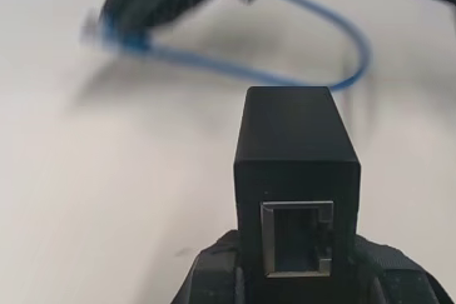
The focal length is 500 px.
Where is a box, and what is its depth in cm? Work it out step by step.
Pixel: (296, 193)
Endpoints: (239, 254), (352, 254)
Size in the image = 352 - 239 = 113 px
Physical size: about 1.8 cm
Distance from the camera = focal length * physical size / size in the image = 500 * 1.8 / 113 = 8.0 cm
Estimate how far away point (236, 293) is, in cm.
7.3
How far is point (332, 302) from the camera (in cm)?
8.3
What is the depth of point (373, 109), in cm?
33.3
